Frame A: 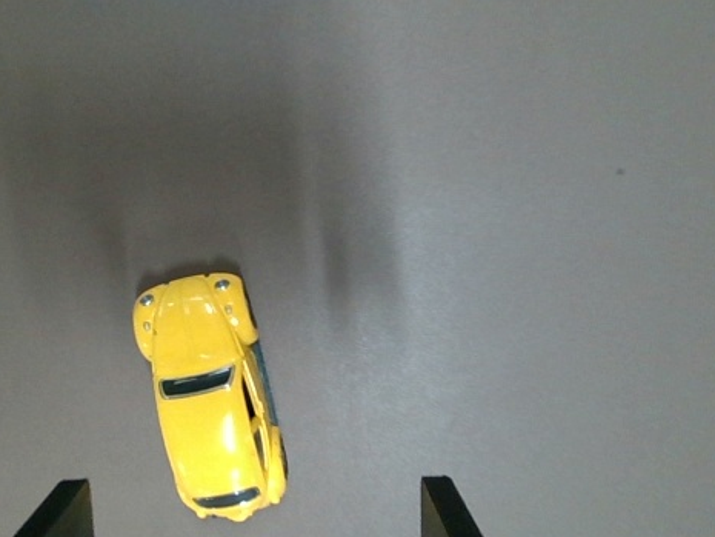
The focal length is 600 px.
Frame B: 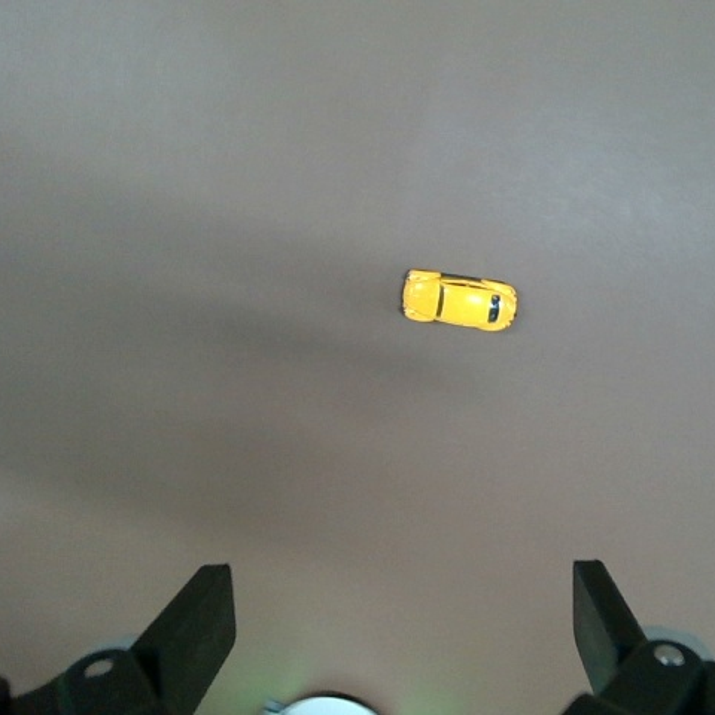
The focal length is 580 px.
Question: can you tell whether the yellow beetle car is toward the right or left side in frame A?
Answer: Left

